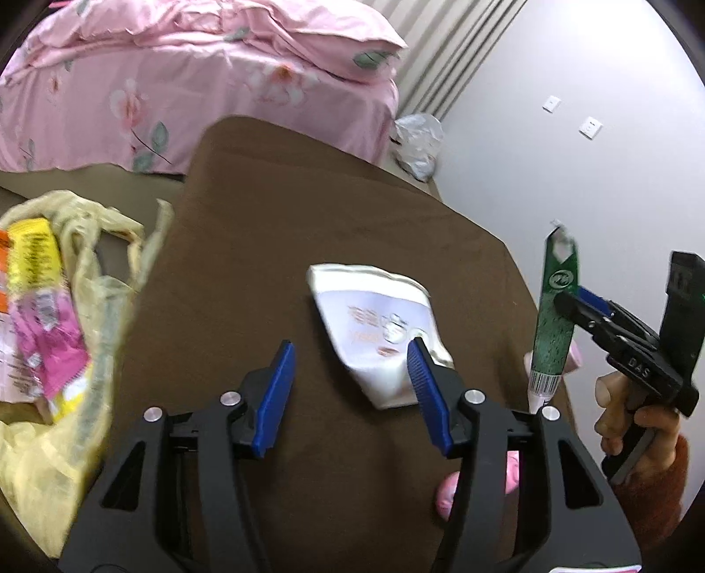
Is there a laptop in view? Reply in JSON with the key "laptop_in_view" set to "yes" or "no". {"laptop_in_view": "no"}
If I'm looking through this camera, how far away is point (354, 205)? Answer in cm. ~26.2 centimetres.
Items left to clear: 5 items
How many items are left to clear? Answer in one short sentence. There are 5 items left to clear.
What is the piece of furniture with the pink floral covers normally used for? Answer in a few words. Sleeping or resting
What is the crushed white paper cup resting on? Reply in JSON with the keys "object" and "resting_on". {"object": "crushed white paper cup", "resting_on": "brown table"}
